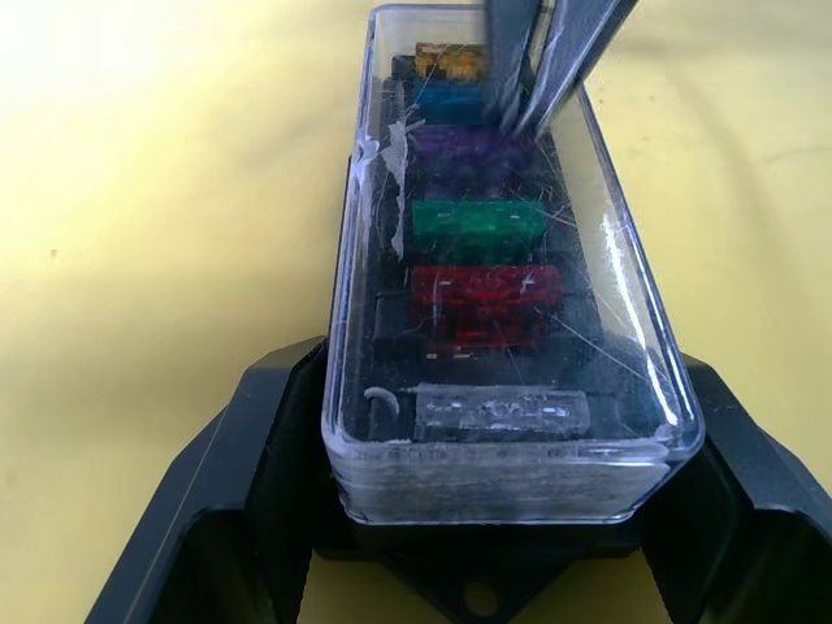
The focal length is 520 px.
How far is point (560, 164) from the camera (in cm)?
9.2
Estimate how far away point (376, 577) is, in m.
0.083
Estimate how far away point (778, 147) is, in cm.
14.6
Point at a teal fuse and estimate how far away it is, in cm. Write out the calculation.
Pixel: (455, 233)
Edges: (414, 232), (544, 232)
Apparent span = 544 - 414 = 130 px
Actual span ≈ 2.1 cm
Depth = focal length × actual span / apparent span = 520 × 2.1 / 130 = 8.4 cm
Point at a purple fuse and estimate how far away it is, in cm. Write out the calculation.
Pixel: (463, 161)
Edges: (415, 161), (528, 161)
Apparent span = 528 - 415 = 113 px
Actual span ≈ 2.0 cm
Depth = focal length × actual span / apparent span = 520 × 2.0 / 113 = 9.2 cm
